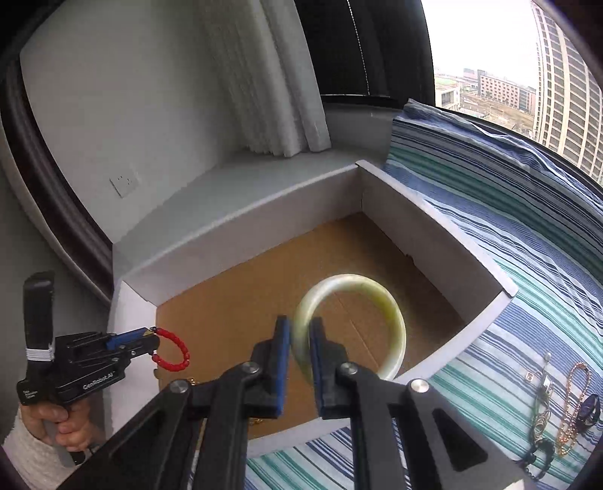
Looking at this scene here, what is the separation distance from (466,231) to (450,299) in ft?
0.53

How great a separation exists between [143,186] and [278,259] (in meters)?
0.65

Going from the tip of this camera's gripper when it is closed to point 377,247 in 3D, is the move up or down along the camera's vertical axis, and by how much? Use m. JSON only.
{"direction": "up", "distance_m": 0.057}

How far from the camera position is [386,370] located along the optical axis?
0.12 m

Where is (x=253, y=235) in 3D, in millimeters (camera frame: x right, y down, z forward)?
(-74, -41, 378)

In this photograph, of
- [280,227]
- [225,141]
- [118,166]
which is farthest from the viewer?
[225,141]

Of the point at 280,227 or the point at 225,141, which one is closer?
the point at 280,227

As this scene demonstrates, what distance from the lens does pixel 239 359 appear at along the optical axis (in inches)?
11.39

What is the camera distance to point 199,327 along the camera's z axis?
1.111ft

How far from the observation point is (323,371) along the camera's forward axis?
3.10 inches

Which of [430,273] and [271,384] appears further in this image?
[430,273]

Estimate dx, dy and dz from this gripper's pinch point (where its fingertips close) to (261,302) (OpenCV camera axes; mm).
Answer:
(-57, 28, 215)

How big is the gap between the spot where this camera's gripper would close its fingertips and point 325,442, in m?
0.18

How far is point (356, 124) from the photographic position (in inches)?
21.81

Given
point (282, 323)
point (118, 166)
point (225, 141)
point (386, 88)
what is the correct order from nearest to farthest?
point (282, 323), point (386, 88), point (118, 166), point (225, 141)

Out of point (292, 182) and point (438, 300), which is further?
point (292, 182)

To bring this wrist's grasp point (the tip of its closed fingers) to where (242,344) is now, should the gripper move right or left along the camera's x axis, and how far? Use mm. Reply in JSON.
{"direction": "left", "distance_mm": 80}

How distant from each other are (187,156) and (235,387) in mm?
876

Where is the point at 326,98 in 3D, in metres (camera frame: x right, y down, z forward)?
(0.103, -0.591, 0.692)

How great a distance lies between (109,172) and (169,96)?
0.33 metres

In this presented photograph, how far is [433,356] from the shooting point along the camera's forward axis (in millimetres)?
150

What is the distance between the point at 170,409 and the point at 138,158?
0.85 metres

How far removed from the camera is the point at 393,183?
0.30m

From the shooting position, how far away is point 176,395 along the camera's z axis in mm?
60

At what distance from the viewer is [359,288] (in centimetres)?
13.5

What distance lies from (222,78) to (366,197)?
0.73 m

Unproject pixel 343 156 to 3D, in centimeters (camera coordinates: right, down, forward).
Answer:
(13.0, -29.5, 60.5)
